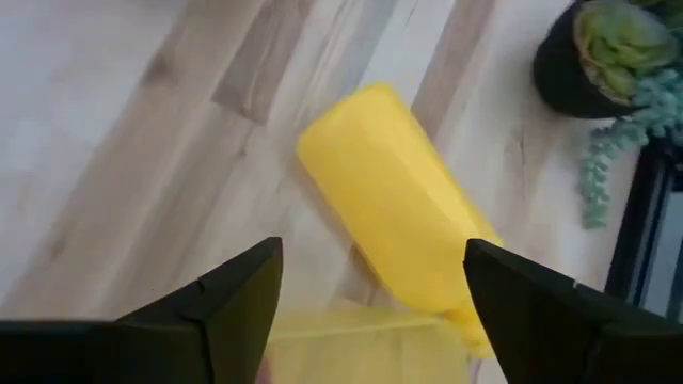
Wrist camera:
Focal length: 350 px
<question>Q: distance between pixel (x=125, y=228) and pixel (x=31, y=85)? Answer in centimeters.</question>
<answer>About 10.5 cm apart.</answer>
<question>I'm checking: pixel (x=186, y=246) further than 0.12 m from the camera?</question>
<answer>Yes.</answer>
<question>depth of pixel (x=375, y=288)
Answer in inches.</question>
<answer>I'd say 9.9 in.</answer>
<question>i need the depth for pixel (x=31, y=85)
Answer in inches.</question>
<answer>Looks like 8.4 in.</answer>
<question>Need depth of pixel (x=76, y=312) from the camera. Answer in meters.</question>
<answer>That's 0.205 m.</answer>
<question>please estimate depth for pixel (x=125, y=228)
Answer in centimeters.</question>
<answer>It's roughly 21.7 cm from the lens.</answer>
